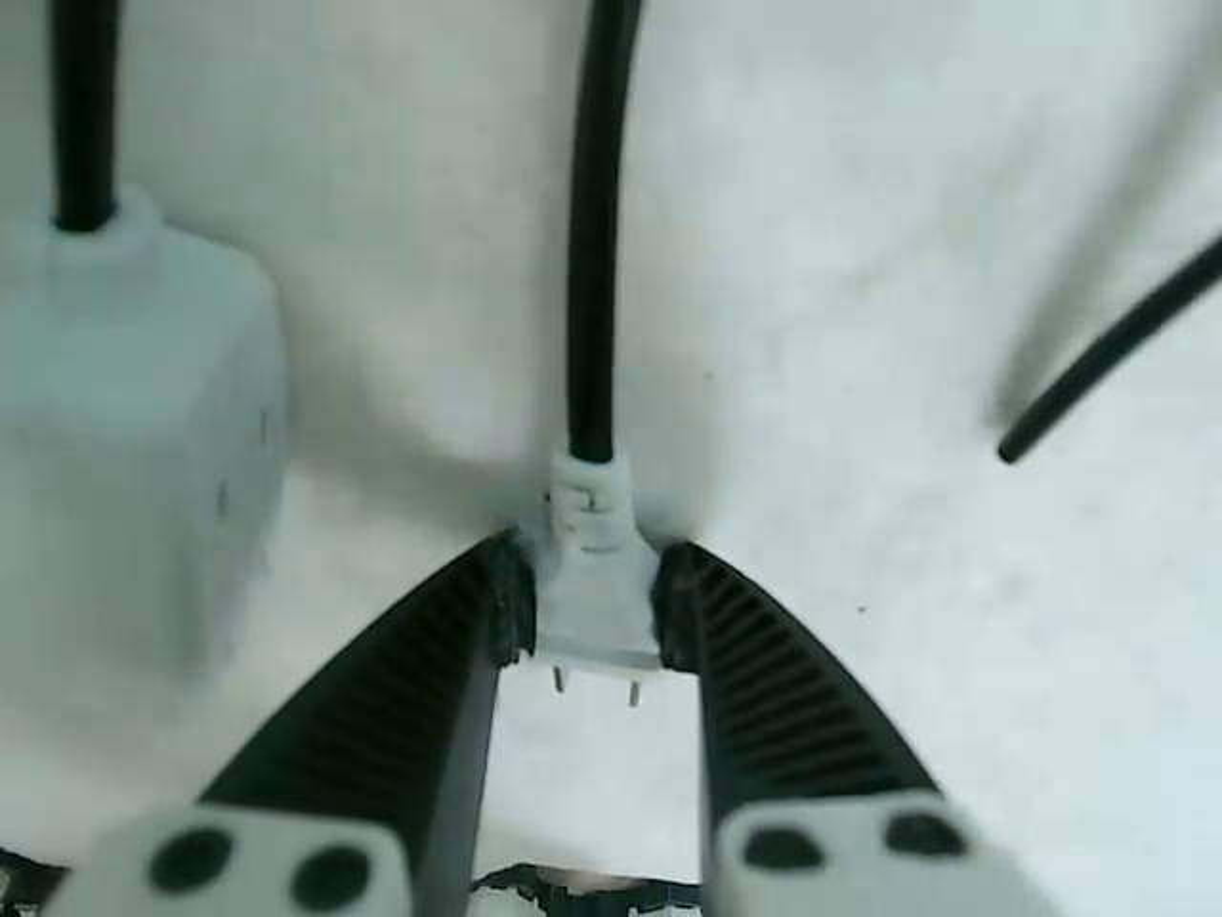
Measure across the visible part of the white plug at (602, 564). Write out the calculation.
True size ~ 1.8 cm
Endpoints: (532, 566), (658, 564)
Size in pixels = sqrt((658 - 532)**2 + (566 - 564)**2) = 126 px
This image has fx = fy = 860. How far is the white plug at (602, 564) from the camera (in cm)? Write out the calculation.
Depth = focal length * true size / size in pixels = 860 * 1.8 / 126 = 12.3 cm
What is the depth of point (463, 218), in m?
0.087
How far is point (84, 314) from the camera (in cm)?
7.3
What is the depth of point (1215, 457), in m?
0.103
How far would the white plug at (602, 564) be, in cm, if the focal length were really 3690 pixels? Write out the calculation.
Depth = focal length * true size / size in pixels = 3690 * 1.8 / 126 = 52.7 cm
